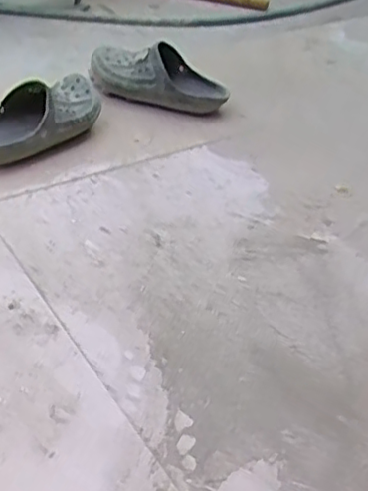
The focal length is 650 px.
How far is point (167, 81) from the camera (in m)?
1.042
